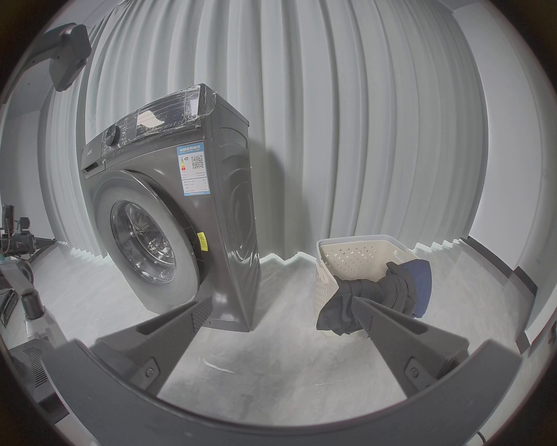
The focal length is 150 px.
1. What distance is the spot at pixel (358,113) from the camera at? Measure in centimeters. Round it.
64 cm
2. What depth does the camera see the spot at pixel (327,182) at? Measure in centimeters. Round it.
79 cm
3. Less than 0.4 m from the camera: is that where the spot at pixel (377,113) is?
nope
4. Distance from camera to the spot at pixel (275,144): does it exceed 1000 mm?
nope
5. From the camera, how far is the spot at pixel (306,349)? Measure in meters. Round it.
0.50 m
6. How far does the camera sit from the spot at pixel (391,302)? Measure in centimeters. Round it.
37 cm
